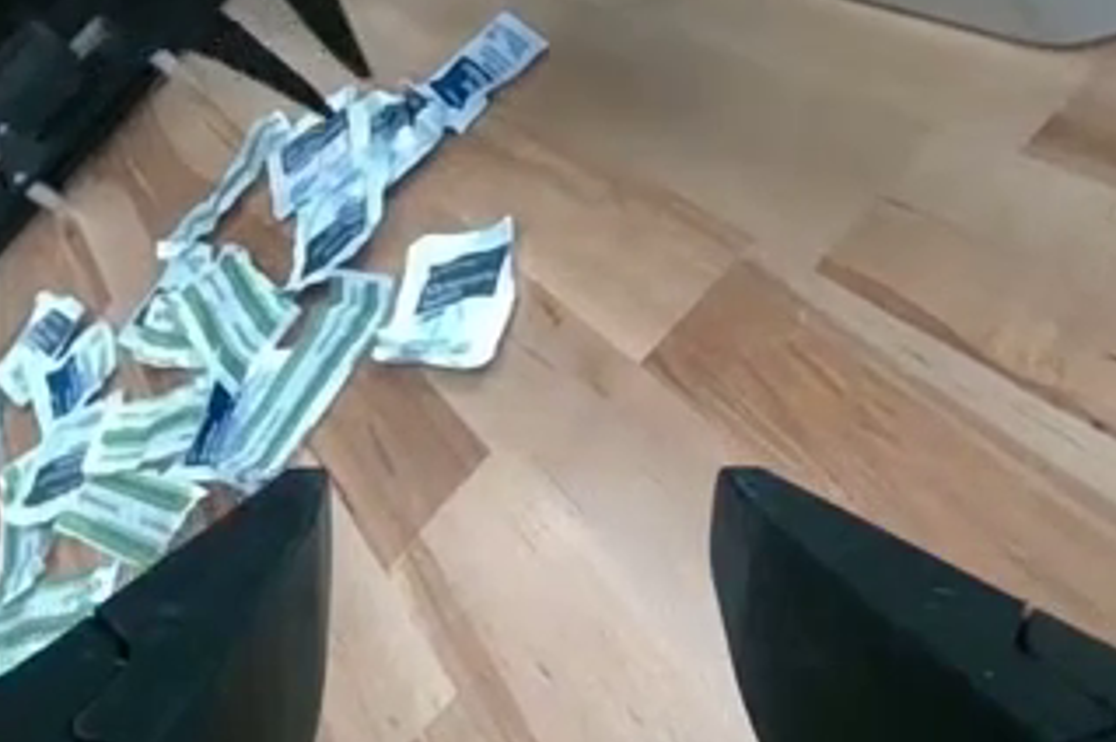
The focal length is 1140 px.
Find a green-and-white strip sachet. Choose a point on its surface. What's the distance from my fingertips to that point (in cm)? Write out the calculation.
Where the fingertips would meet: at (537, 509), depth ≈ 10.9 cm
Green-and-white strip sachet: at (295, 379), depth ≈ 39.0 cm
Forward = object depth - fingertip depth = 39.0 - 10.9 = 28.1 cm
Right of the fingertips ≈ -5.6 cm
Down from the fingertips ≈ 0.3 cm
Distance = √(forward² + right² + down²) = √(28.1² + (-5.6)² + 0.3²) = 28.7 cm
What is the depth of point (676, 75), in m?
0.350
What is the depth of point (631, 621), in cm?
25.1
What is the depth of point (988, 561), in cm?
20.8
